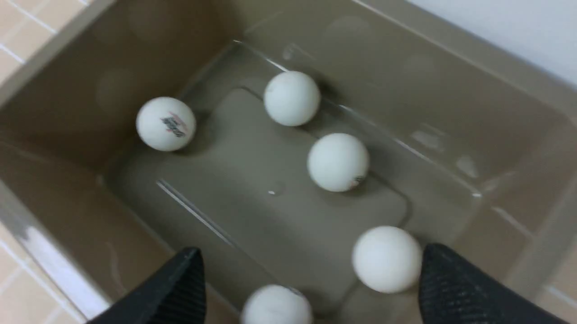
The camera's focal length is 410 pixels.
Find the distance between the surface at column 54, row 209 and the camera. 235 millimetres
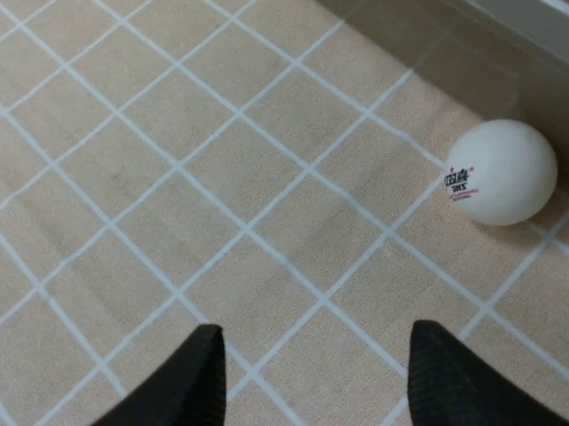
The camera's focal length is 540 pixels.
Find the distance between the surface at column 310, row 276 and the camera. 221 millimetres
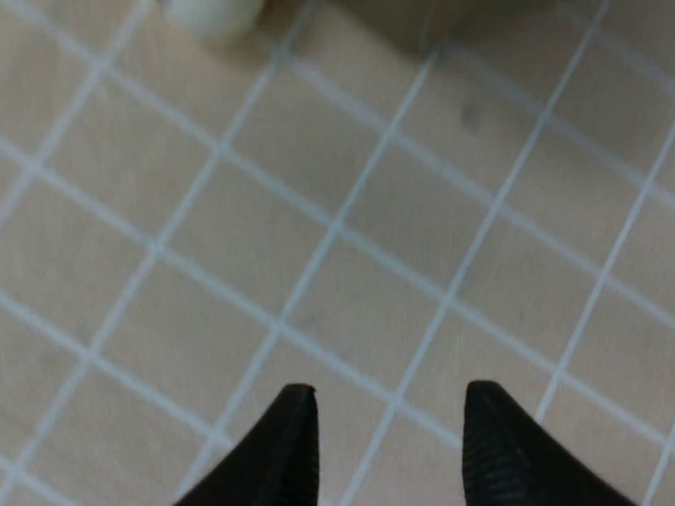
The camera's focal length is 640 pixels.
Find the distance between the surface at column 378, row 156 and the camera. 239 millimetres
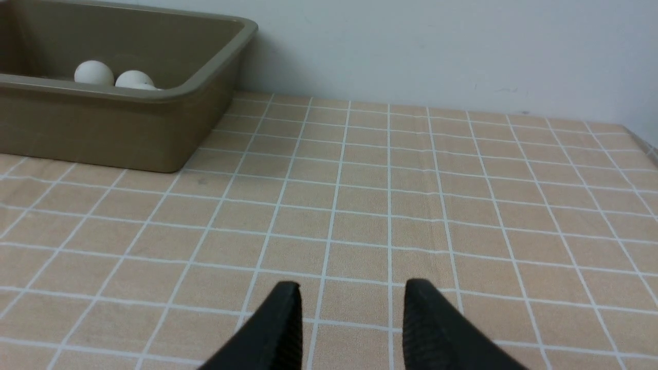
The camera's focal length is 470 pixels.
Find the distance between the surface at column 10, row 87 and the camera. 354 millimetres
